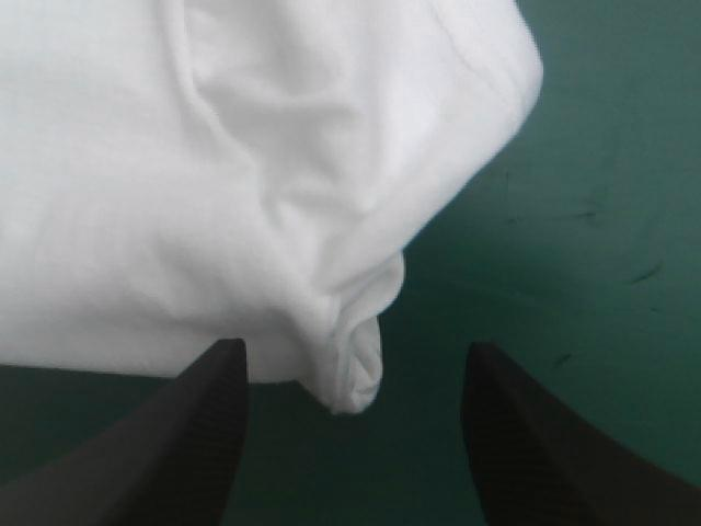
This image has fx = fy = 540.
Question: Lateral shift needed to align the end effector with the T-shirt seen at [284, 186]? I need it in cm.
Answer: 1.6 cm to the left.

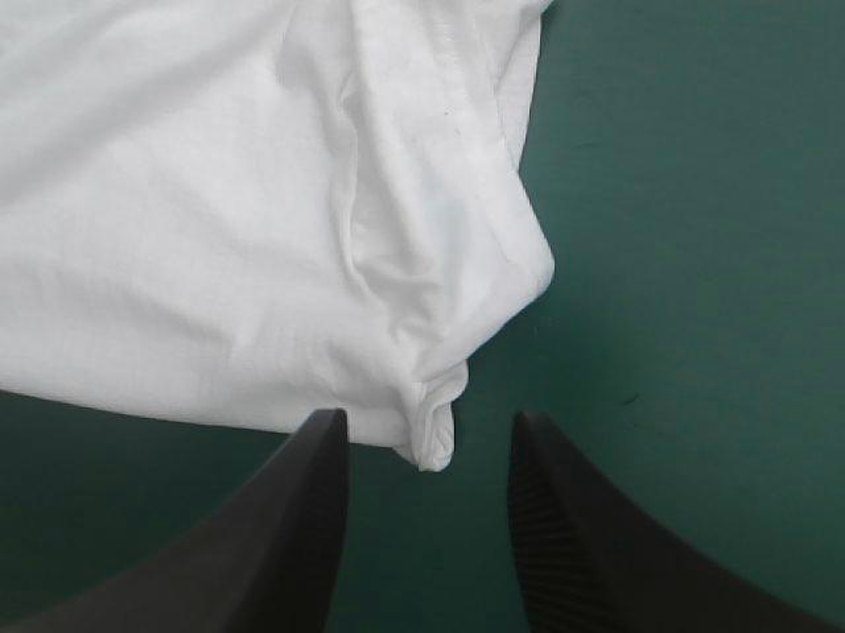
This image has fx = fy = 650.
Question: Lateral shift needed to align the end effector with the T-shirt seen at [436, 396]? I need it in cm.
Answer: 0.4 cm to the right.

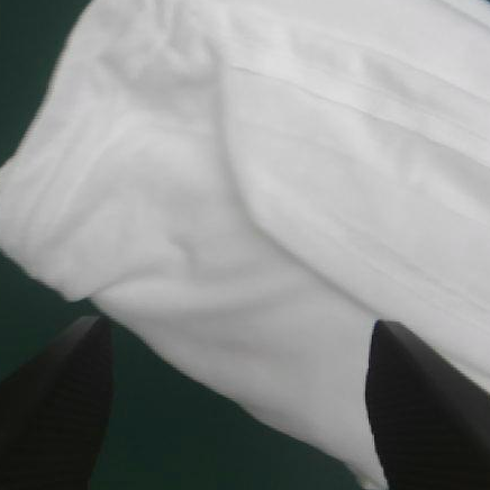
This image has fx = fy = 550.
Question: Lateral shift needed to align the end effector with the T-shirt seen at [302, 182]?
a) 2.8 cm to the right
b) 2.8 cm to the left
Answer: a

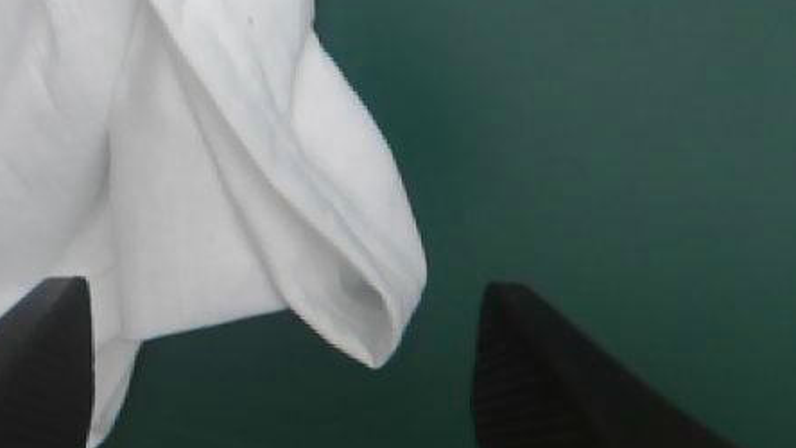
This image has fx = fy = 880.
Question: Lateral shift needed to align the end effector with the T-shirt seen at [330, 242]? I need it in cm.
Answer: 1.3 cm to the right.

